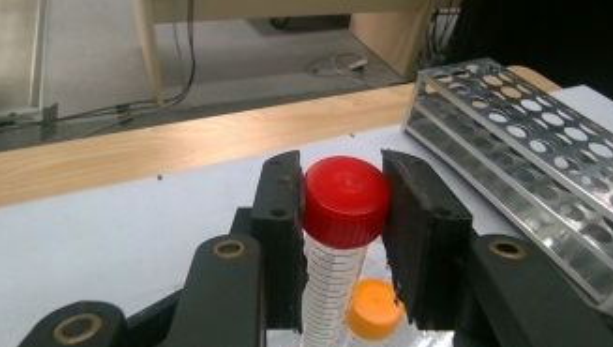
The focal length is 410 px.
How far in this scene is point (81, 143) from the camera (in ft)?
1.338

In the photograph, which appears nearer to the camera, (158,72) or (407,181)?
(407,181)

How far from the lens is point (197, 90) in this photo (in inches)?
69.31

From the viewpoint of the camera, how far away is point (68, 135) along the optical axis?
4.754ft

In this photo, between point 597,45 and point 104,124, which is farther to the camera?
point 104,124

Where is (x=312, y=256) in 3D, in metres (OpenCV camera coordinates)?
(0.001, 0.022, 0.108)

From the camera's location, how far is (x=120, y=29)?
2154 millimetres

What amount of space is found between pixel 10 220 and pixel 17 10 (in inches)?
97.60

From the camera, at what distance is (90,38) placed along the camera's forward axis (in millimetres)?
2042

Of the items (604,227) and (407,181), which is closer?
(407,181)

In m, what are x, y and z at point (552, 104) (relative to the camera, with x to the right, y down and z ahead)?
(0.232, -0.065, 0.387)

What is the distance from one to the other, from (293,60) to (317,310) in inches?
80.24

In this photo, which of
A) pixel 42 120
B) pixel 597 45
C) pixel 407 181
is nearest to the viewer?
pixel 407 181

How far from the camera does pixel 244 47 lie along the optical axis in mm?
2123

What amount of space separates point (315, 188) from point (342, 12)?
5.770ft

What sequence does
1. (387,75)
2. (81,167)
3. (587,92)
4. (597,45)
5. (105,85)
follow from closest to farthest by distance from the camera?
(81,167) < (587,92) < (597,45) < (105,85) < (387,75)

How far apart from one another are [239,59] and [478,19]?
44.46 inches

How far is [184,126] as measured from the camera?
17.67 inches

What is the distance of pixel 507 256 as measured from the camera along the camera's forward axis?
2.77 inches

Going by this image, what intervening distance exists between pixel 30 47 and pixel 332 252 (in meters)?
2.284

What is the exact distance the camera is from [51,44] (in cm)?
195.0

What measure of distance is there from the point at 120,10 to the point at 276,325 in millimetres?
2672

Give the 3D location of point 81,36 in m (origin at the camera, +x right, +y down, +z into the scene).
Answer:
(-1.142, -0.694, 2.043)
